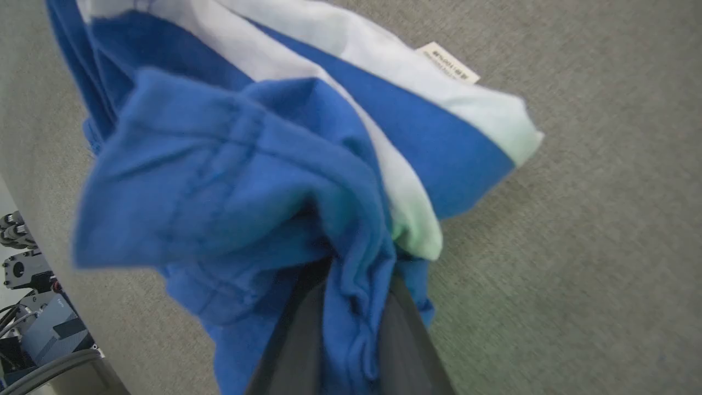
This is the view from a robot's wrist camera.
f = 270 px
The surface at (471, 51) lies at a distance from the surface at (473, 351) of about 138 mm.
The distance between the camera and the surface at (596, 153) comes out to 118 mm.
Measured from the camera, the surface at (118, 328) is 158 mm away.
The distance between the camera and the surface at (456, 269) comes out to 119 mm.
